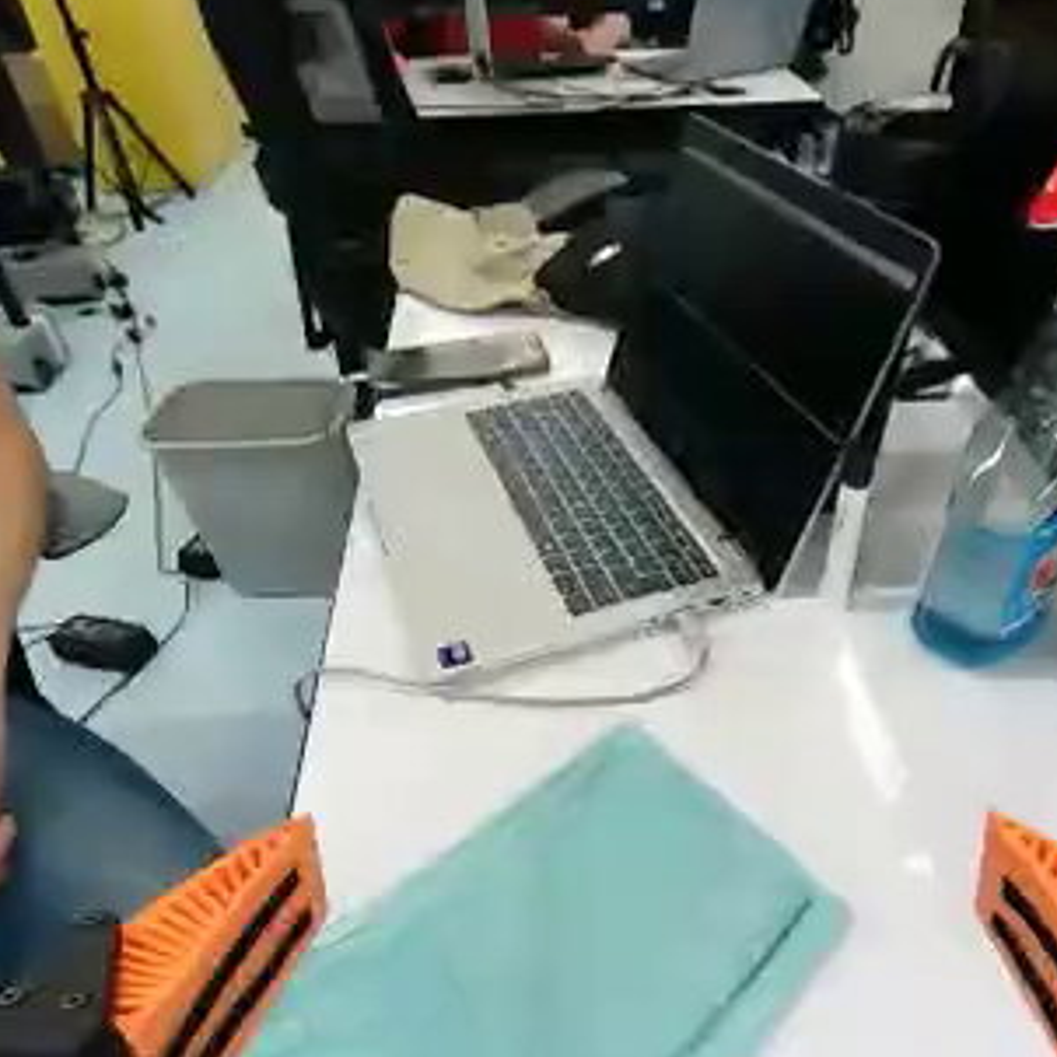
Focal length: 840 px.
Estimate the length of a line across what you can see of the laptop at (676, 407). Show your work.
True size: about 36.7 cm
Edge pixels: (409, 650), (887, 217)
Size in the image = sqrt((887 - 409)^2 + (650 - 217)^2) = 645 px
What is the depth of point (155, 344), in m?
2.607
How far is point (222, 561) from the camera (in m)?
1.679
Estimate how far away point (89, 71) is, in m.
3.146
